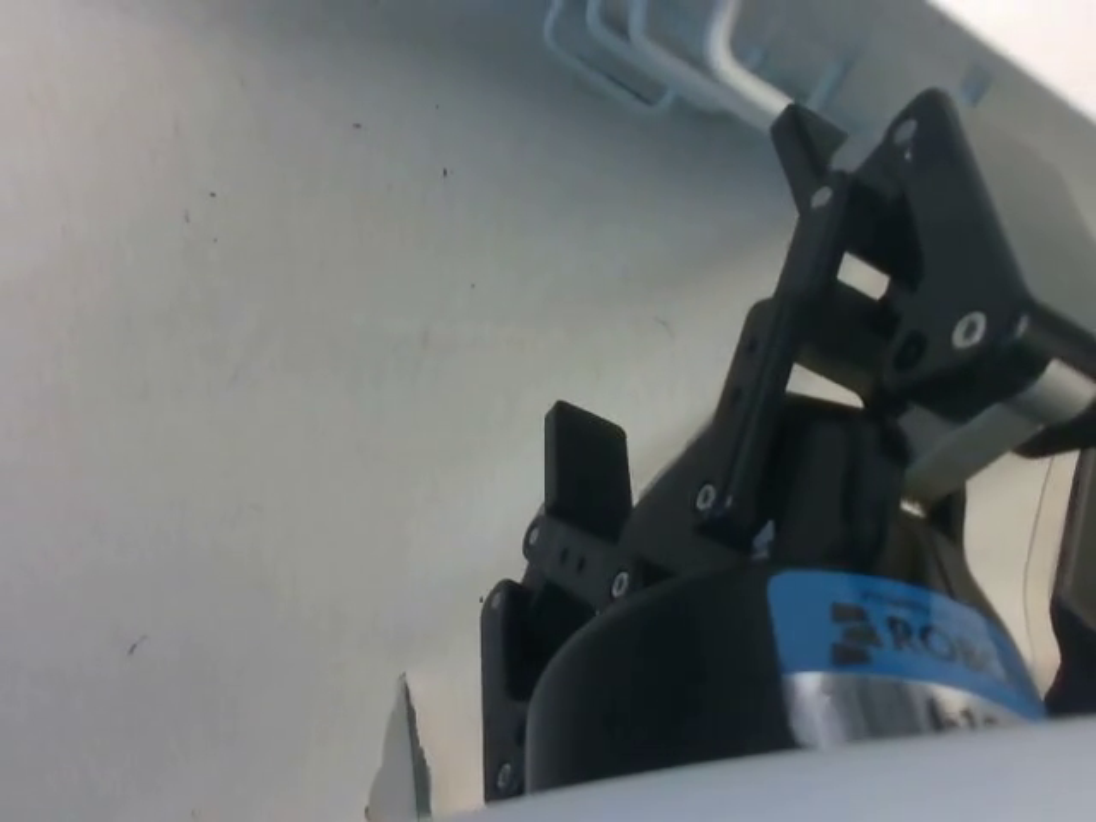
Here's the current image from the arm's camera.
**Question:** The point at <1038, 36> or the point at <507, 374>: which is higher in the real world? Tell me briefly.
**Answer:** It's the point at <1038, 36>.

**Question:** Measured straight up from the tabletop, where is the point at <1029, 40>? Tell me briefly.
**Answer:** Its height is 0.342 meters.

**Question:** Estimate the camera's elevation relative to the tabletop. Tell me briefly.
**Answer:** The camera is at 0.532 meters.

